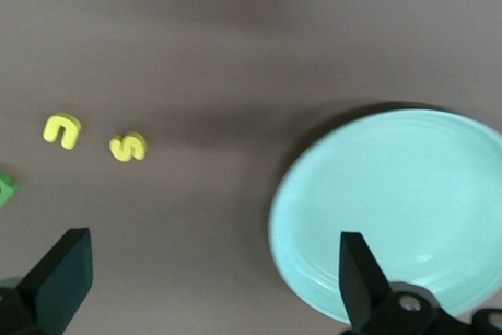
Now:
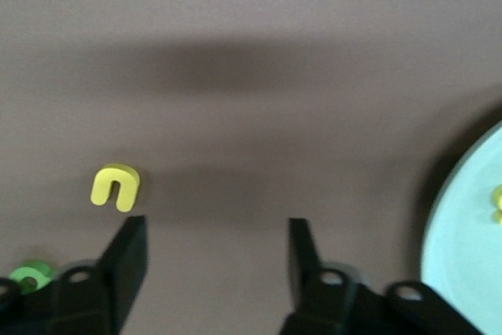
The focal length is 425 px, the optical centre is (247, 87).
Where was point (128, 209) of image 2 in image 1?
[70, 148]
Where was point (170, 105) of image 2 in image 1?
[107, 77]
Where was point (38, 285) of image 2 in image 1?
[0, 194]
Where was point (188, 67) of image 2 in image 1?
[123, 52]
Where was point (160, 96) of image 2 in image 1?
[100, 70]
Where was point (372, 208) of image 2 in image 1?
[250, 172]
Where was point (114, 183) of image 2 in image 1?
[61, 127]
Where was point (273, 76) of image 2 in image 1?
[186, 67]
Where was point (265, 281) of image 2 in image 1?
[167, 212]
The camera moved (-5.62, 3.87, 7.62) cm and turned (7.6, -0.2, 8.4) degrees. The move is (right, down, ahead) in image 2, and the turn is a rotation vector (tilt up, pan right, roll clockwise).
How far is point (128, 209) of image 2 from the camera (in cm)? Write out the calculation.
Match in image 1: (70, 148)
Lens distortion: small
Without the rotation = (70, 148) rotated by (-7.6, 0.2, -8.4) degrees = (81, 233)
Parallax in x = 81 - 128 = -47 px
Pixels from centre = 81 - 247 = -166 px
Depth = (focal length * move right - pixels from centre * move ahead) / parallax = (425 * (-5.62) - (-166) * 7.62) / (-47) = (-2388.5 - (-1264.92)) / (-47) = -1123.58 / (-47) = 23.9 cm
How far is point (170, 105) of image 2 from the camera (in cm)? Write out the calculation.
Match in image 1: (107, 77)
Lens distortion: small
Without the rotation = (107, 77) rotated by (-7.6, 0.2, -8.4) degrees = (112, 154)
Parallax in x = 112 - 170 = -58 px
Pixels from centre = 112 - 247 = -135 px
Depth = (focal length * move right - pixels from centre * move ahead) / parallax = (425 * (-5.62) - (-135) * 7.62) / (-58) = (-2388.5 - (-1028.7)) / (-58) = -1359.8 / (-58) = 23.4 cm
